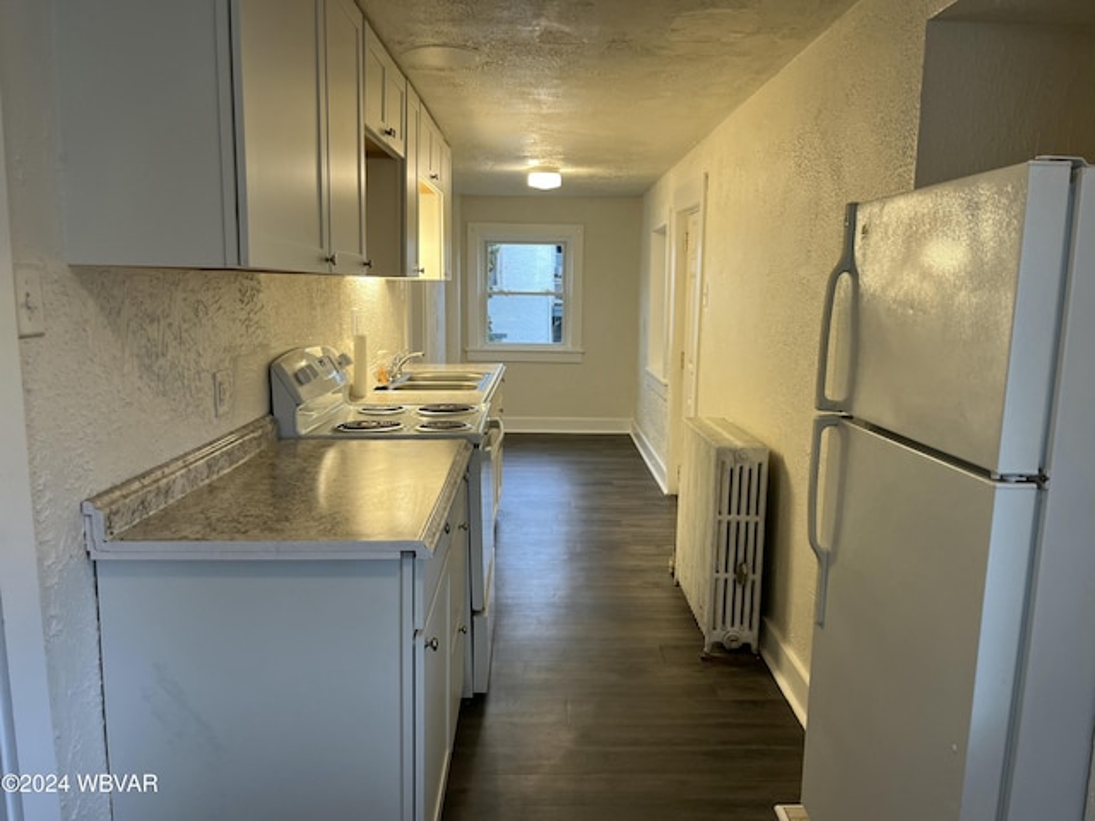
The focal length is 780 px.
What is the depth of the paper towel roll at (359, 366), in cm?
343.0
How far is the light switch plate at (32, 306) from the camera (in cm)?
128.2
